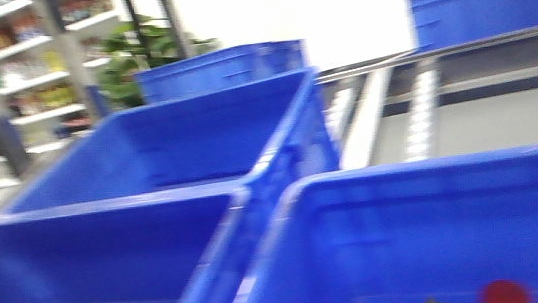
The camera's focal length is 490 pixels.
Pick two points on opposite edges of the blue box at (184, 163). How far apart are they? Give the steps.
Physical size: about 47.4 cm
Opposite edges: (10, 204), (325, 130)
Size in pixels = sqrt((325 - 10)^2 + (204 - 130)^2) = 324 px
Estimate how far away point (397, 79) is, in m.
1.07
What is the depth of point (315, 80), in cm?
72.8
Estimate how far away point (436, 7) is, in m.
1.34
